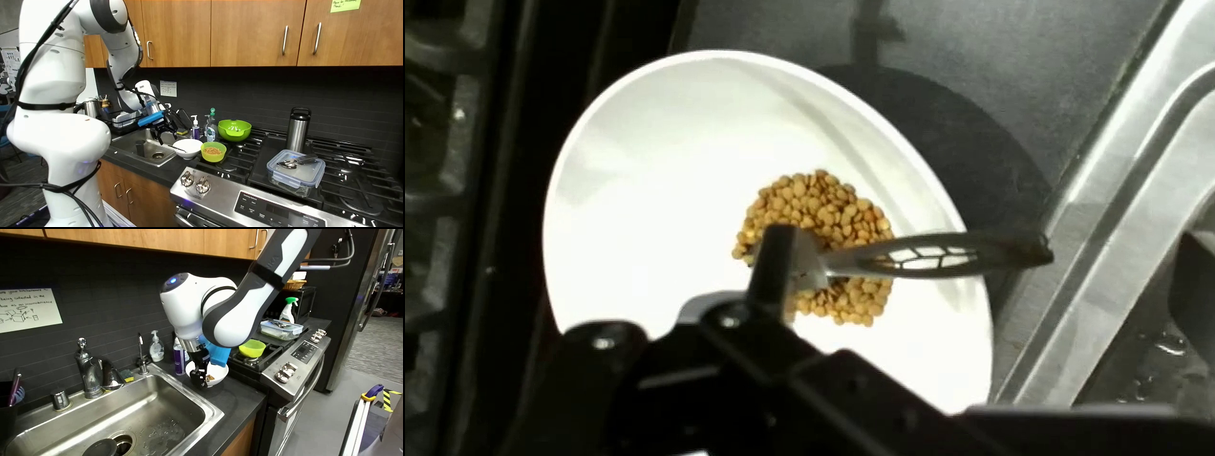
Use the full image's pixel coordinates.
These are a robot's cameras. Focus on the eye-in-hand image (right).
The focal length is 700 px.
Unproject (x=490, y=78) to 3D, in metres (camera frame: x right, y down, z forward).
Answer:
(-0.113, -0.053, 0.253)

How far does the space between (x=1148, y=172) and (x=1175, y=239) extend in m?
0.03

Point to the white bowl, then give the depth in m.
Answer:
(661,190), 0.287 m

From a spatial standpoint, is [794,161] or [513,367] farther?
[513,367]

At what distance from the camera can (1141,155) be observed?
234 millimetres

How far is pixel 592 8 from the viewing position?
27.3 centimetres

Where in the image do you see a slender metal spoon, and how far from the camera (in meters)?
[1000,253], 0.211 meters

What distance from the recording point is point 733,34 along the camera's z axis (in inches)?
11.90

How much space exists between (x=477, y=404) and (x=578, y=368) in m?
0.27

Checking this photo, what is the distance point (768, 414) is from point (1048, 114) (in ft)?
0.62

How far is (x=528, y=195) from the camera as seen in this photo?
0.29 m

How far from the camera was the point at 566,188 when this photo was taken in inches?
10.42

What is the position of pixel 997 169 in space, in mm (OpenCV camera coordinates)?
(72, -23, 265)

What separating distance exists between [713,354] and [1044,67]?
0.607 ft

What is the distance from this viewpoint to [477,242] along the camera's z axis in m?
0.29

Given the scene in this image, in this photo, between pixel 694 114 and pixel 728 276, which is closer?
pixel 694 114

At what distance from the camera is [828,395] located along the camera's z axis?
0.295 ft

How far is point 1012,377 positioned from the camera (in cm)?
28.4
